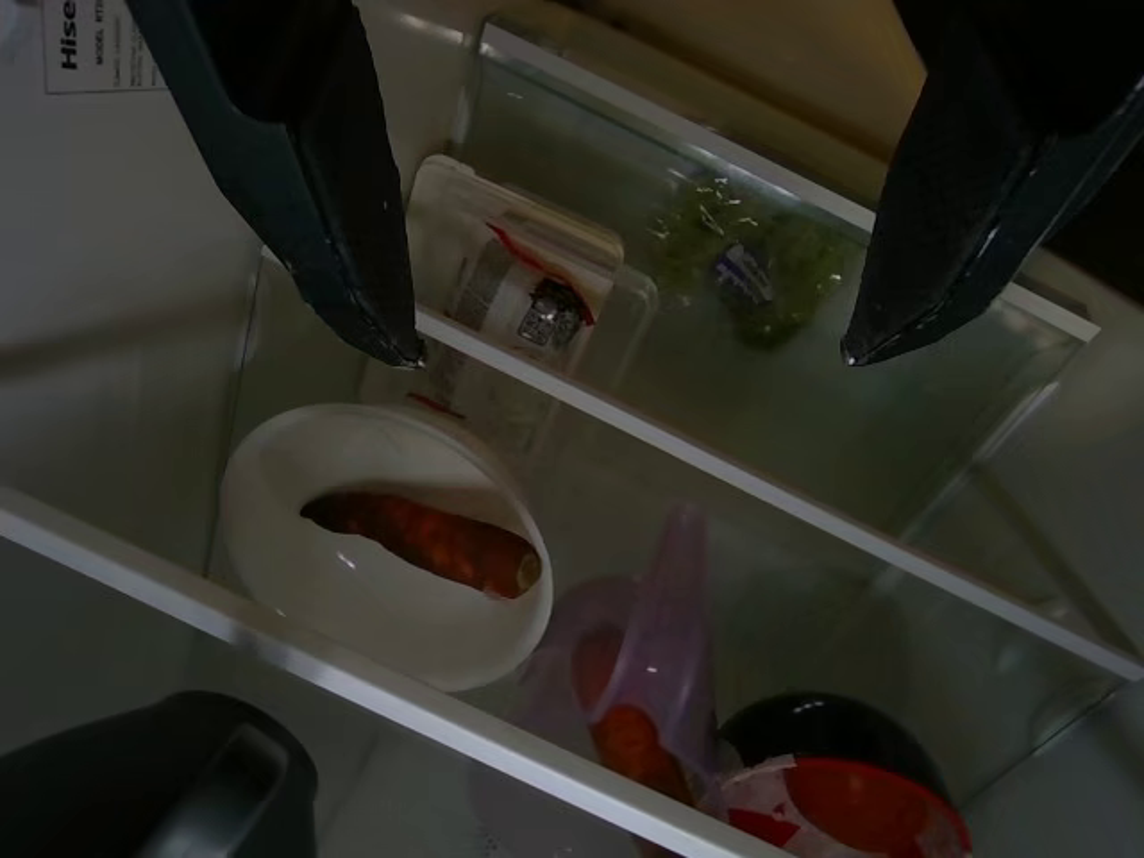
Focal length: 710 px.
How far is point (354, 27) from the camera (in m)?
0.077
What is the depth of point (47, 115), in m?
0.181
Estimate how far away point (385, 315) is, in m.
0.096
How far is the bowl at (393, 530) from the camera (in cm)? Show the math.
Actual span ~ 14.3 cm
Opposite edges: (233, 454), (549, 605)
Apparent span = sqrt((549 - 233)**2 + (605 - 454)**2) = 350 px
Depth = focal length * actual span / apparent span = 710 * 14.3 / 350 = 29.0 cm
